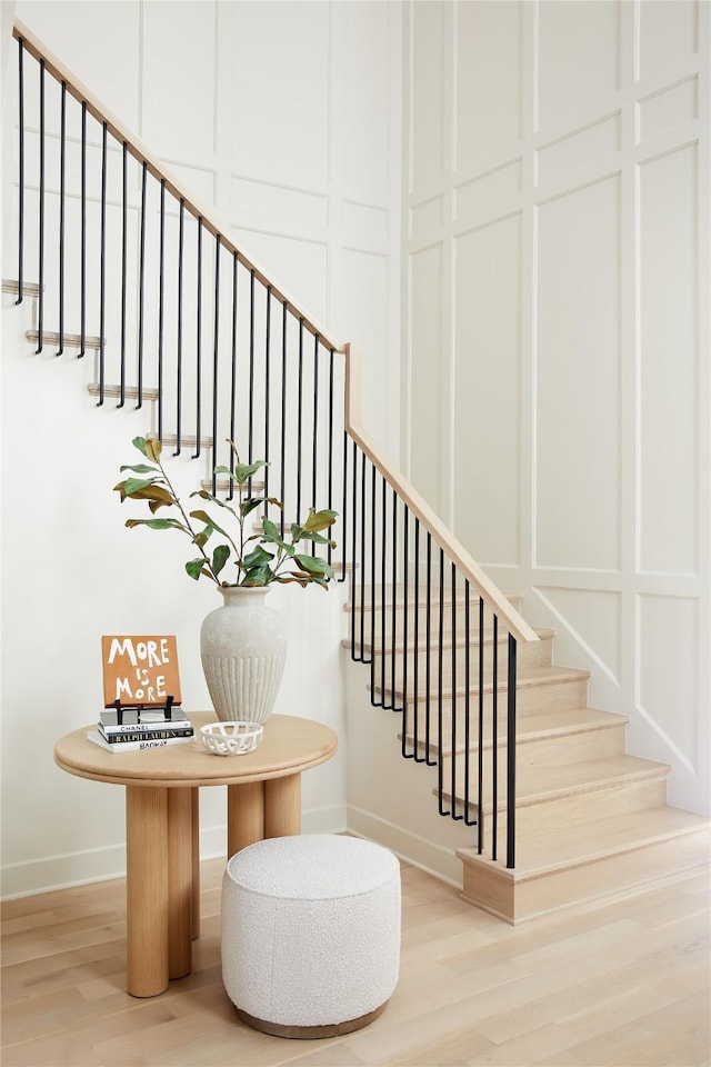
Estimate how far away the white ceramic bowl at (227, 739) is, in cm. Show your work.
Opposite edges: (199, 738), (262, 738)
True size ≈ 17.0 cm
Size in the image = 262 − 199 = 63 px
Focal length ≈ 910 px
Distance from the camera = focal length × true size / size in the image = 910 × 17.0 / 63 = 245.6 cm
